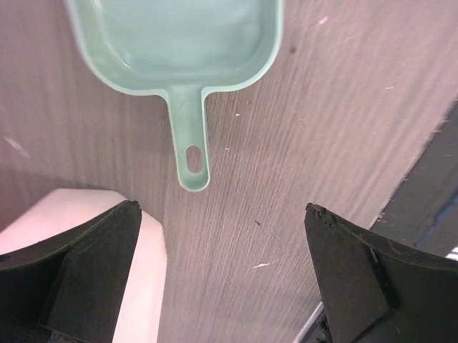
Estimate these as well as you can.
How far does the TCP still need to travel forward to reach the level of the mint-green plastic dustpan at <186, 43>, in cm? 12.9
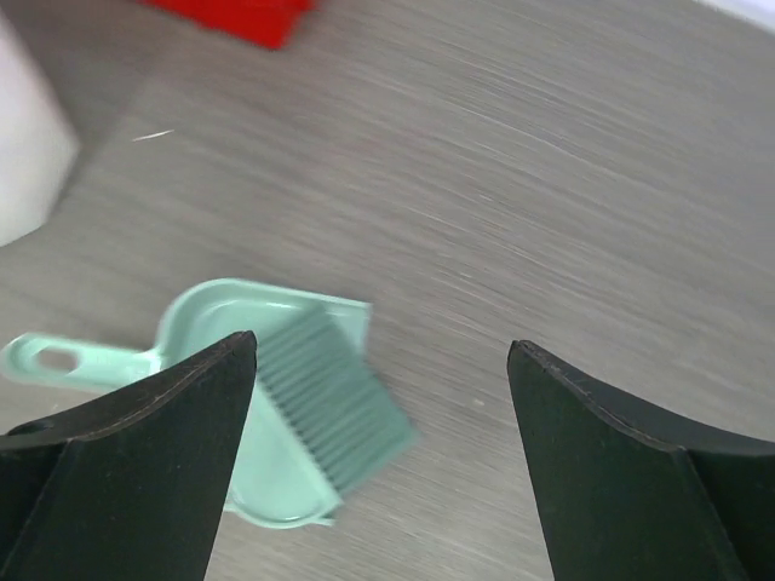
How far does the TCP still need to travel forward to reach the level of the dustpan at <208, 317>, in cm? 11.1
